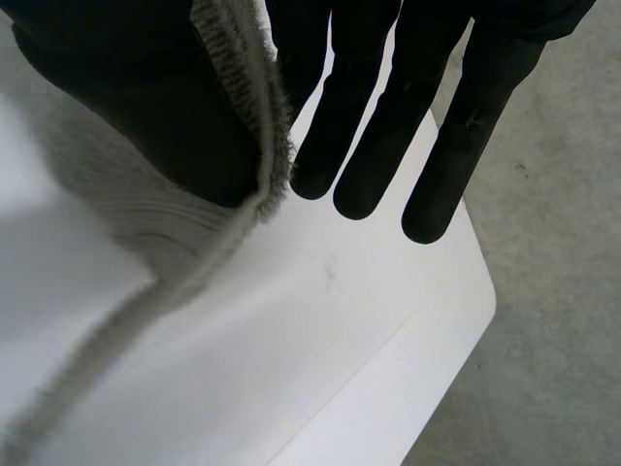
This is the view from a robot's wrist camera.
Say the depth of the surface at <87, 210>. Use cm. about 26.7 cm
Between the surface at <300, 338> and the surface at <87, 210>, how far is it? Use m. about 0.218 m
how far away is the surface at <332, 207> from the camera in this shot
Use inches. about 17.4 in
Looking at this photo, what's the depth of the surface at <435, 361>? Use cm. about 52.5 cm
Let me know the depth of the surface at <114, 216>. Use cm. about 27.8 cm
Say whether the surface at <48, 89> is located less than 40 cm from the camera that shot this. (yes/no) yes
